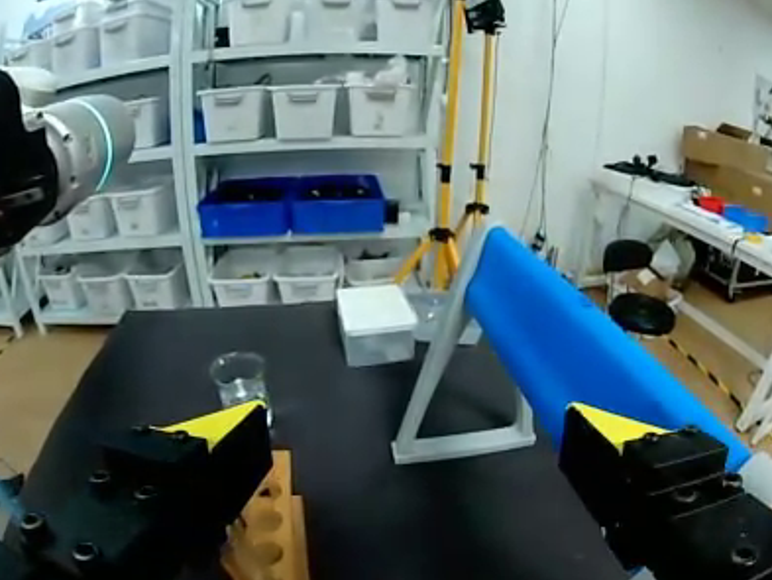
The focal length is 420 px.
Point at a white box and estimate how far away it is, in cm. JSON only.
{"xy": [378, 315], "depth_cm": 59.5}
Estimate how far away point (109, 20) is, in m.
1.24
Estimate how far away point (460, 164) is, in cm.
238.6
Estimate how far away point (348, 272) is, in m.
2.14
